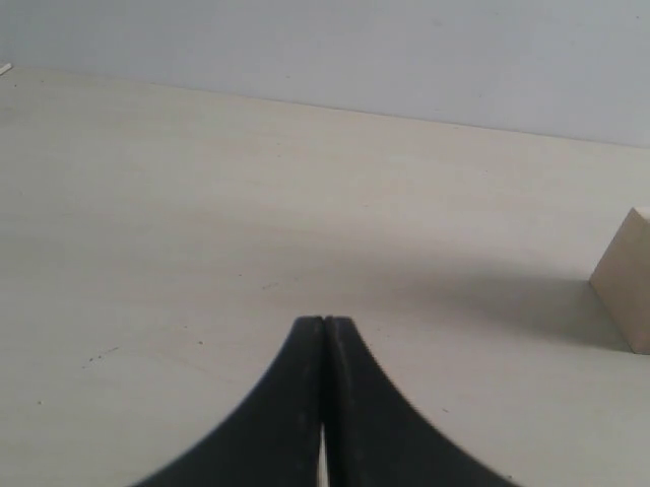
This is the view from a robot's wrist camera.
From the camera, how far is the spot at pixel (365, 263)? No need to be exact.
The camera is separated from the spot at pixel (365, 263) by 42 centimetres.
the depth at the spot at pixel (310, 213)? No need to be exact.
In this image, the depth of the spot at pixel (310, 213) is roughly 47 centimetres.
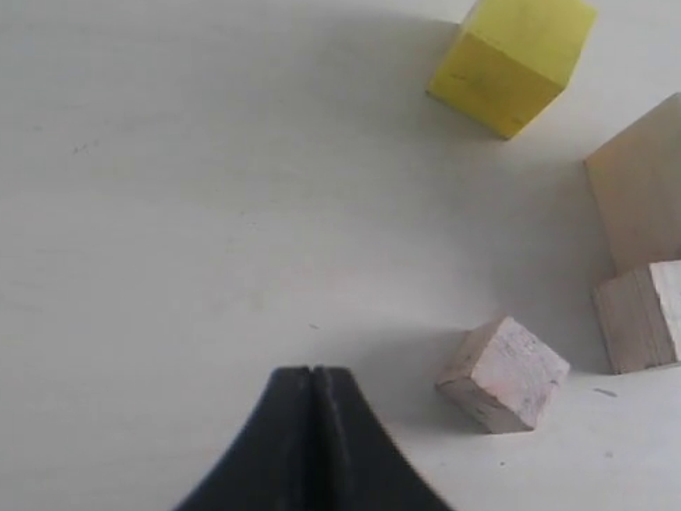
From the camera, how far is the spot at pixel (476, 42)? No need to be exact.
The camera is separated from the spot at pixel (476, 42) by 36 centimetres.
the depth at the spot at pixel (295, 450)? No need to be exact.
In this image, the depth of the spot at pixel (295, 450) is roughly 9 centimetres.
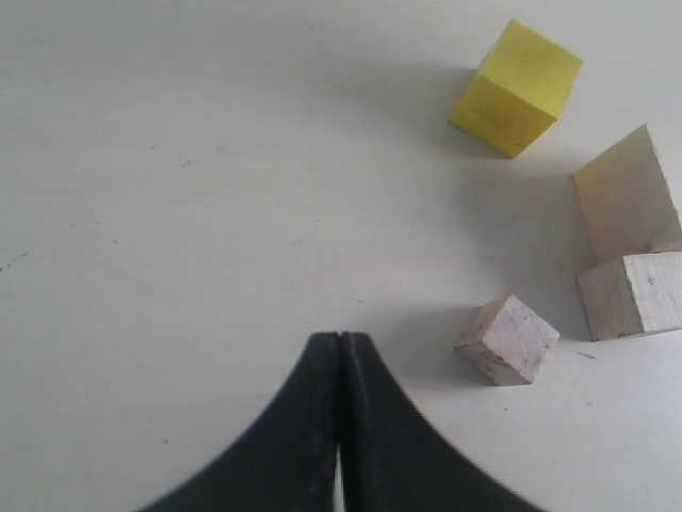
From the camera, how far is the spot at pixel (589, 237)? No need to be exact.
The camera is separated from the spot at pixel (589, 237) by 41 centimetres.
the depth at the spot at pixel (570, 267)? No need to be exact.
In this image, the depth of the spot at pixel (570, 267) is roughly 39 centimetres.
